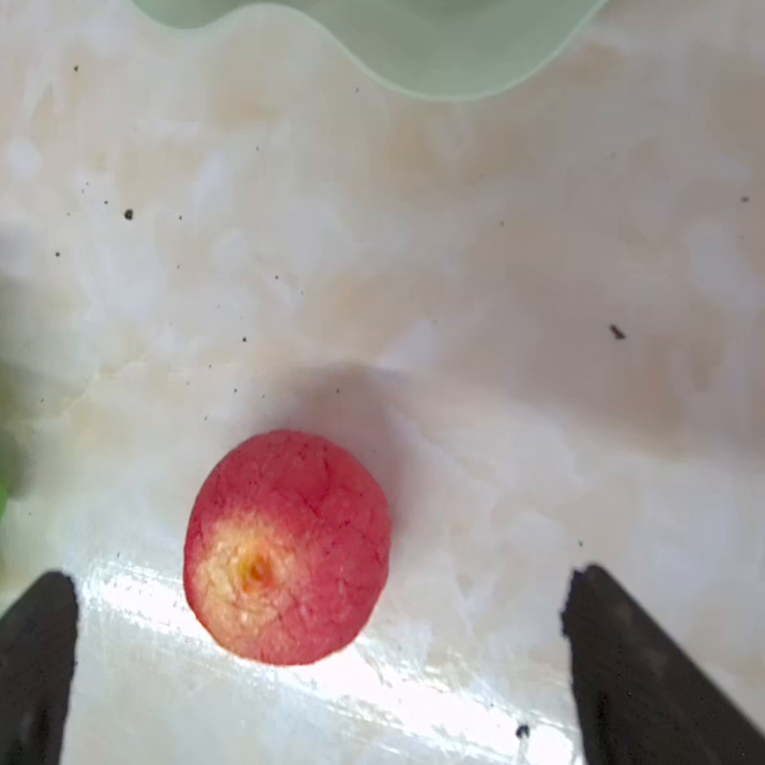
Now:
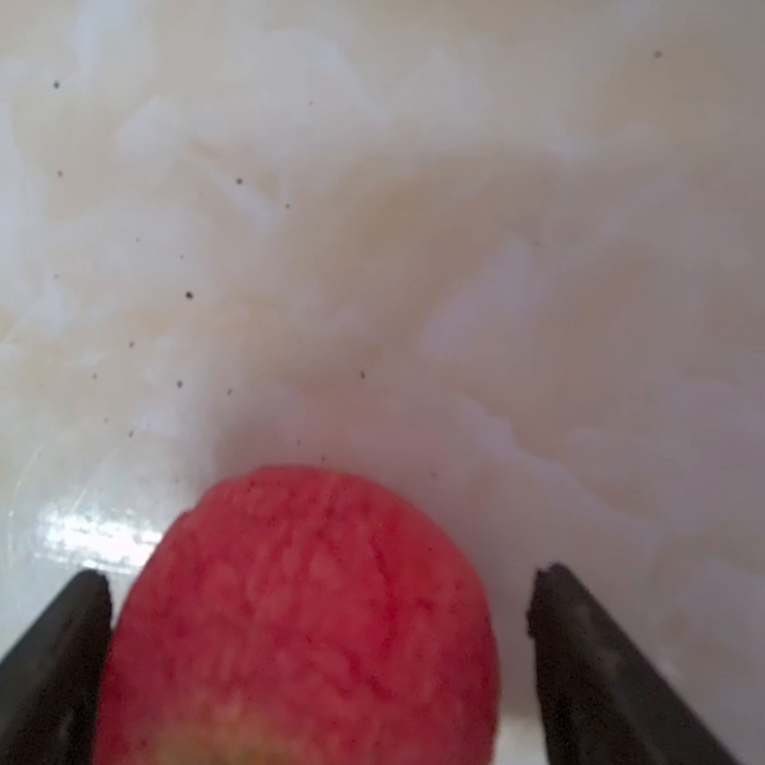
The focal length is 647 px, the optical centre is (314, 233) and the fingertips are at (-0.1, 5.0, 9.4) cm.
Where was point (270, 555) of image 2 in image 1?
[274, 457]
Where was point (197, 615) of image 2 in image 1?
[238, 479]
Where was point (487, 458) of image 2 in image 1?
[404, 443]
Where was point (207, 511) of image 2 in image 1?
[246, 444]
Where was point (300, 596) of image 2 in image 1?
[285, 472]
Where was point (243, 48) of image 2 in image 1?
[283, 205]
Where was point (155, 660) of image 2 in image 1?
[216, 499]
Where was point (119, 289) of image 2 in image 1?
[206, 334]
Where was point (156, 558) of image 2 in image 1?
[220, 463]
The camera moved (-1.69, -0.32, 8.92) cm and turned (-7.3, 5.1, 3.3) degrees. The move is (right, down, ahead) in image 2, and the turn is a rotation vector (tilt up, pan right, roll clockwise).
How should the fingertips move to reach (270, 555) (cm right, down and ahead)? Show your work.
Same point in image 1: (274, 457)
Lens distortion: small
Without the rotation = (274, 457) rotated by (7.3, -5.1, -3.3) degrees = (228, 373)
Parallax in y = 373 − 555 = -182 px
Pixels from centre = 373 − 233 = 140 px
Depth = (focal length × move down − pixels from centre × move ahead) / parallax = (647 × (-0.32) − 140 × 8.92) / (-182) = (-207.04 − 1248.8) / (-182) = -1455.84 / (-182) = 8.0 cm
Right of the camera ≈ -0.5 cm
Down from the camera ≈ 3.7 cm
Offset = (right, down, depth) − fingertips = (-0.5, 3.7, 8.0) − (-0.1, 5.0, 9.4) = (-0.4, -1.3, -1.4) cm
If I closed now, would that point be between the fingertips? no
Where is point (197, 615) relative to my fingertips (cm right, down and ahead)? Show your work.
Same point in image 1: (238, 479)
Lens distortion: small
Without the rotation = (238, 479) rotated by (7.3, -5.1, -3.3) degrees = (195, 397)
Parallax in y = 397 − 615 = -218 px
Pixels from centre = 397 − 233 = 164 px
Depth = (focal length × move down − pixels from centre × move ahead) / parallax = (647 × (-0.32) − 164 × 8.92) / (-218) = (-207.04 − 1462.88) / (-218) = -1669.92 / (-218) = 7.7 cm
Right of the camera ≈ -1.4 cm
Down from the camera ≈ 4.2 cm
Offset = (right, down, depth) − fingertips = (-1.4, 4.2, 7.7) − (-0.1, 5.0, 9.4) = (-1.3, -0.8, -1.7) cm
If I closed now, would that point be between the fingertips? maybe
